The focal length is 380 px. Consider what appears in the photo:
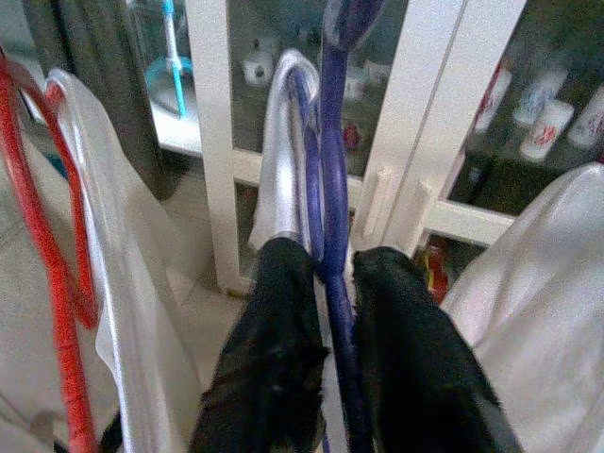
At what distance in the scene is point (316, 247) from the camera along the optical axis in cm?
9.7

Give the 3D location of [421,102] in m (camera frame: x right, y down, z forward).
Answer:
(0.161, -0.162, 0.519)

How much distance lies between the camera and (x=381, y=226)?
702 mm

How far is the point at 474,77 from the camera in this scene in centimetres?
47.9

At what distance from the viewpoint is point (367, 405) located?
0.223 ft

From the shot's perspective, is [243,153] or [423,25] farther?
[243,153]

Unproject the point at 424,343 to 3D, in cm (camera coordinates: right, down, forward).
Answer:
(2.0, 2.0, 6.4)

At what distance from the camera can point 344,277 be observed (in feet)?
0.304

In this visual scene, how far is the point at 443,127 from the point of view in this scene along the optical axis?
0.543 meters

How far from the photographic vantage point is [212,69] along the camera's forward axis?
58.5 cm

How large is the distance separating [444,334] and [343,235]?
0.034 metres

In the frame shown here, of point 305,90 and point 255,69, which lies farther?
point 255,69

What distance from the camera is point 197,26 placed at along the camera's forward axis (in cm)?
52.7

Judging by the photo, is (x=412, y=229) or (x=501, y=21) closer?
(x=501, y=21)

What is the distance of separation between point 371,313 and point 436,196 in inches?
23.27

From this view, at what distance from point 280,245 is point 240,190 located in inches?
28.28

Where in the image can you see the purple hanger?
[332,171]

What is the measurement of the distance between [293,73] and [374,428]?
0.124m
